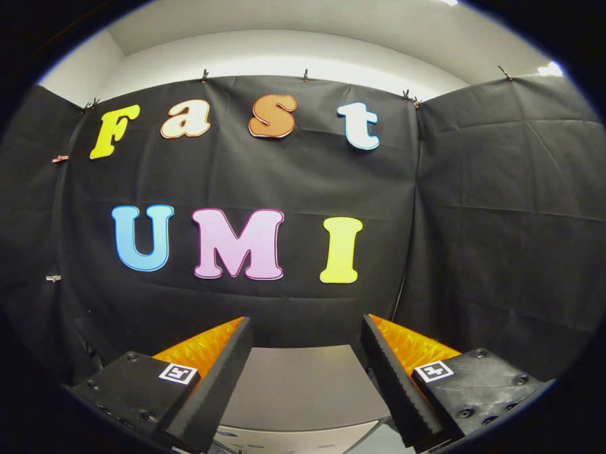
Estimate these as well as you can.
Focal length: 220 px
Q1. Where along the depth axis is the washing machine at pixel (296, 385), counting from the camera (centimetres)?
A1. ~34 centimetres

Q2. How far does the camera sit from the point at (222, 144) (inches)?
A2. ~31 inches

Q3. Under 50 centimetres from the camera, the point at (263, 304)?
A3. no

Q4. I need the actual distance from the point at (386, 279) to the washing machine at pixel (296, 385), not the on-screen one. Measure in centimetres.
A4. ~67 centimetres

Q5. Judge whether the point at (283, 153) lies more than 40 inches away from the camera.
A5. no

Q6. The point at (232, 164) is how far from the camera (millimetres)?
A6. ~806 millimetres

